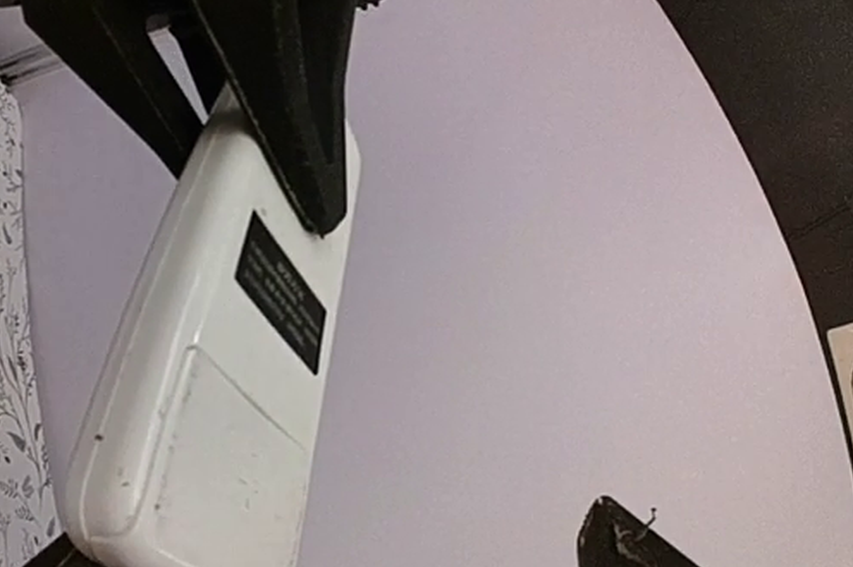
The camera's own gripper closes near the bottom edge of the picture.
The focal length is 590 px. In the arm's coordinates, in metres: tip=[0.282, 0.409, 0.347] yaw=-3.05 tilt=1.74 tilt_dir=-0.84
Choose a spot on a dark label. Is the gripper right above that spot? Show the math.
Dark label: at (269, 279)
Spot straight below the gripper: (275, 560)
Error right in the picture ≈ -0.051 m
Error up in the picture ≈ 0.007 m
Picture right, in the arm's axes = (cos(yaw), sin(yaw)) = (cos(-3.05), sin(-3.05)) = (-0.996, -0.091)
Picture up, in the arm's axes = (-sin(yaw), cos(yaw)) = (0.091, -0.996)
Move = error right × picture right + error up × picture up = -0.051 × (-0.996, -0.091) + 0.007 × (0.091, -0.996) = (0.051, -0.002) m
Goal = tip + move = (0.282, 0.409) + (0.051, -0.002) = (0.333, 0.407) m
Distance to move = √(0.051² + (-0.002)²) = 0.051 m
Lined up (within 0.02 m)? 0.051 ≥ 0.02, so no
